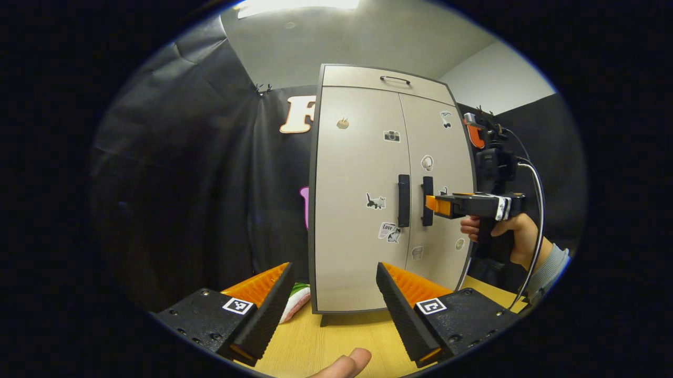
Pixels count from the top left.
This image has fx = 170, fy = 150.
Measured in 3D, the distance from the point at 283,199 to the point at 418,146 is 66.5 centimetres.
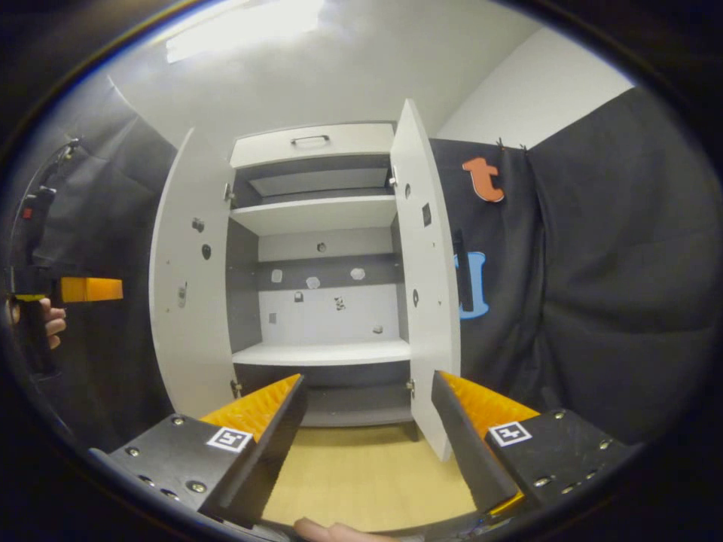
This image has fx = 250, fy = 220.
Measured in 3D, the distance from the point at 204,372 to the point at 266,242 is 58.0 centimetres.
